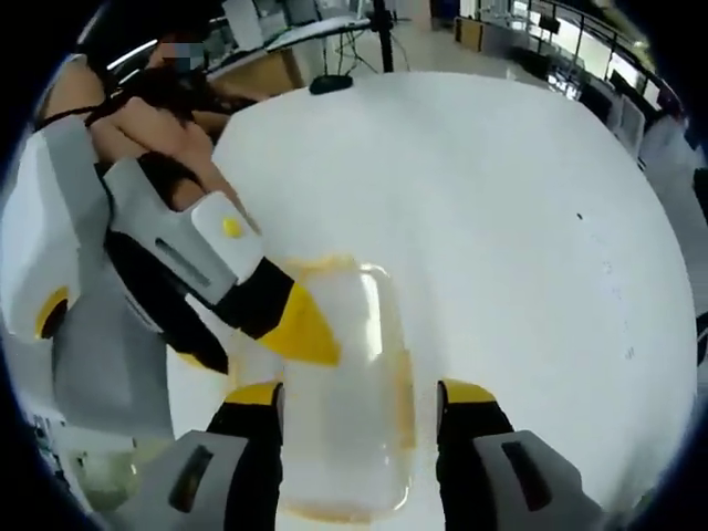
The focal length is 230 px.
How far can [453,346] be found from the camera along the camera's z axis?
187mm

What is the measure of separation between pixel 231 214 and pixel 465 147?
1.096 ft

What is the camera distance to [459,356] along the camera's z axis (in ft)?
0.60

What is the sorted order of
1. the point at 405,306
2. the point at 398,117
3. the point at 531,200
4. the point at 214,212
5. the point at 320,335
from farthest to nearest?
the point at 398,117
the point at 531,200
the point at 405,306
the point at 320,335
the point at 214,212

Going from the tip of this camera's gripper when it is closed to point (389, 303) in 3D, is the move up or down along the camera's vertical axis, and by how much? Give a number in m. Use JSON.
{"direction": "up", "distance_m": 0.027}

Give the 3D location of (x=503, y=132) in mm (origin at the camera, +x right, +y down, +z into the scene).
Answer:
(253, -243, 293)

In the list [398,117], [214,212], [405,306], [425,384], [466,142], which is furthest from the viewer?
[398,117]

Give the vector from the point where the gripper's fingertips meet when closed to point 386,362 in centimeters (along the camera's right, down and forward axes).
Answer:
(1.4, 2.3, 6.4)

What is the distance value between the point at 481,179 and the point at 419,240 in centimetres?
13.2

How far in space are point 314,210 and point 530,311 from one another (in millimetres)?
260

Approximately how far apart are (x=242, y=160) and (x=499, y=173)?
15.91 inches

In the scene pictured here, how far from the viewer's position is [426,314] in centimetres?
20.2

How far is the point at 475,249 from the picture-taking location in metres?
0.22

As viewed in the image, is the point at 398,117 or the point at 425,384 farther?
the point at 398,117

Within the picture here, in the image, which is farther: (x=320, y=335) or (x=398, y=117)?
(x=398, y=117)

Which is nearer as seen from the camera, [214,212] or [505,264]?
[214,212]

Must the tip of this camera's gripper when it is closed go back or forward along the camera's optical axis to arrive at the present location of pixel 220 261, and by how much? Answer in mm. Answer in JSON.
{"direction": "back", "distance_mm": 65}

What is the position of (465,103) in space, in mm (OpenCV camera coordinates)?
(212, -334, 338)

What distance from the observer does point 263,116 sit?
402mm

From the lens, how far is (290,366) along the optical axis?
20.0cm

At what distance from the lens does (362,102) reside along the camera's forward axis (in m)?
0.36

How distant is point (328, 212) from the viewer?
0.848 feet

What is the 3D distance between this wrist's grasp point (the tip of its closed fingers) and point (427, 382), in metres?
0.08

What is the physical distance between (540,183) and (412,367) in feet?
1.01

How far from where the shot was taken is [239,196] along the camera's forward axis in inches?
11.77

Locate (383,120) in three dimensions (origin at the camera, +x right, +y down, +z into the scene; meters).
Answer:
(0.042, -0.252, 0.327)

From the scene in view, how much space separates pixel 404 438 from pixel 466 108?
0.51 meters
